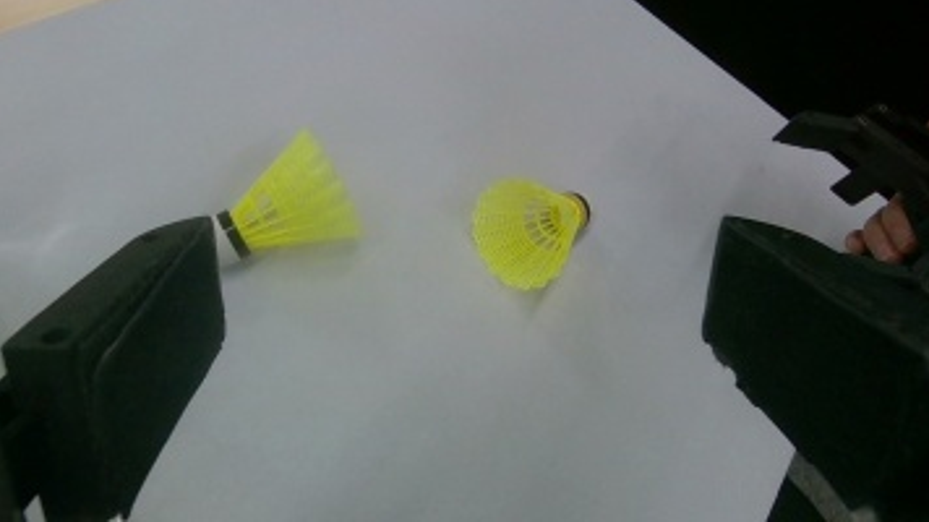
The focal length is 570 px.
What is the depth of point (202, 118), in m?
0.34
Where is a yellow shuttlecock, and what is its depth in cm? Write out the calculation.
Position in the image: (531, 217)
Opposite edges: (473, 216), (569, 248)
Size in pixels = sqrt((569 - 473)**2 + (248 - 216)**2) = 101 px
Real size ~ 5.9 cm
Distance from the camera = focal length * real size / size in pixels = 570 * 5.9 / 101 = 33.3 cm
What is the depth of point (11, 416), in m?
0.06
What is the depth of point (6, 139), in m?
0.30
